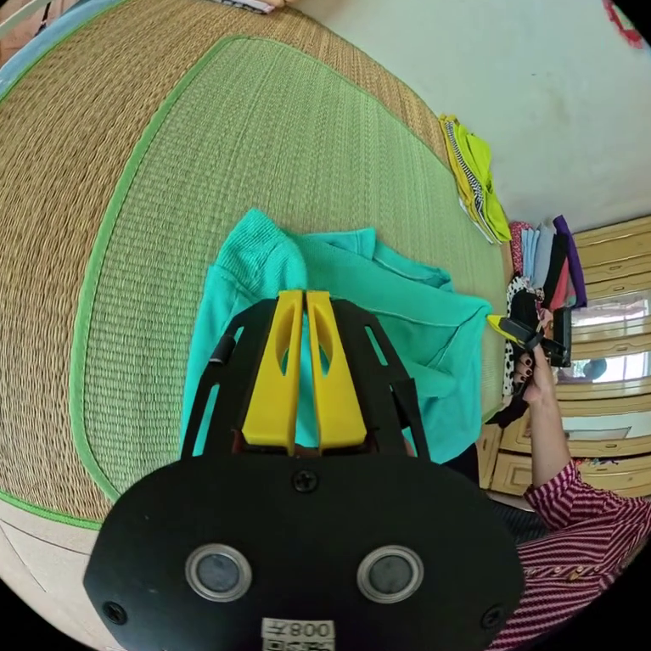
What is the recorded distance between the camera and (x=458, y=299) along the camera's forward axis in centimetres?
42.8

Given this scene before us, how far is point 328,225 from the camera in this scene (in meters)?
0.284

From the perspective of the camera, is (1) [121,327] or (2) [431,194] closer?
(1) [121,327]

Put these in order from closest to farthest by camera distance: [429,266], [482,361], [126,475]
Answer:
[126,475]
[429,266]
[482,361]

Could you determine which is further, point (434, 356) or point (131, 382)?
point (434, 356)

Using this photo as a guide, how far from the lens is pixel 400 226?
384mm

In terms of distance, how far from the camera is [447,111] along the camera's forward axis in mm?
550

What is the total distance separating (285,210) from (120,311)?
0.655 feet

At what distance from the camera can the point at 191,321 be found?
0.186 metres

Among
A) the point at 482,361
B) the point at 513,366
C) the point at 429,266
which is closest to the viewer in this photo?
the point at 429,266

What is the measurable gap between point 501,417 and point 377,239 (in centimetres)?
95.0

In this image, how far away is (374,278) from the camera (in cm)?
30.4

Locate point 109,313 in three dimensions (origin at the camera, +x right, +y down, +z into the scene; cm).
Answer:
(-17.2, -0.5, 14.1)

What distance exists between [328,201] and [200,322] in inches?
8.76

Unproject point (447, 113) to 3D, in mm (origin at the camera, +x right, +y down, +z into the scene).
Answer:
(451, -716, 557)

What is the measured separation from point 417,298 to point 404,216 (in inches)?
6.25

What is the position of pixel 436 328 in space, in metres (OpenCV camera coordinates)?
(0.191, 0.008, 0.388)

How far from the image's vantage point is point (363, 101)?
0.349m

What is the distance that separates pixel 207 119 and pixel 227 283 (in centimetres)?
19.9

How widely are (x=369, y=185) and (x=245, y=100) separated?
22.8 cm

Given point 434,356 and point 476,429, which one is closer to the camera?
point 434,356

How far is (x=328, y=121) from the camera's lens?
29.2 cm

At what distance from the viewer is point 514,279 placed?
0.892m
